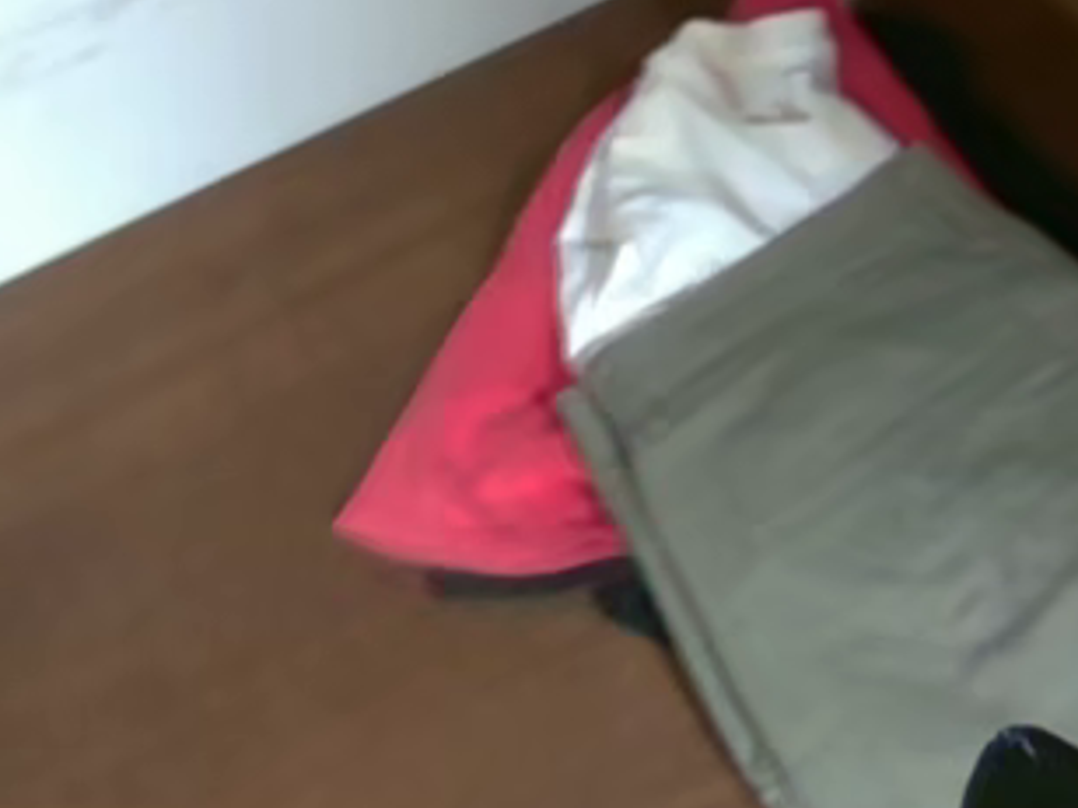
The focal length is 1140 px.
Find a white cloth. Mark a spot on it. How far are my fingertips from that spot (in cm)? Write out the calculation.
Where the fingertips would meet: at (432, 783), depth ~ 9.5 cm
White cloth: at (736, 148), depth ~ 54.3 cm
Forward = object depth - fingertip depth = 54.3 - 9.5 = 44.8 cm
Right of the fingertips ~ 14.5 cm
Down from the fingertips ~ -13.9 cm
Straight-line distance = sqrt(forward**2 + right**2 + down**2) = sqrt(44.8**2 + 14.5**2 + (-13.9)**2) = 49.1 cm
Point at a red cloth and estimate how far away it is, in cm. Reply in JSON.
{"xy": [481, 498], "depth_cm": 50.9}
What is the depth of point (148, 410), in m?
0.578
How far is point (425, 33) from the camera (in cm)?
63.4
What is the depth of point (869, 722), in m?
0.425
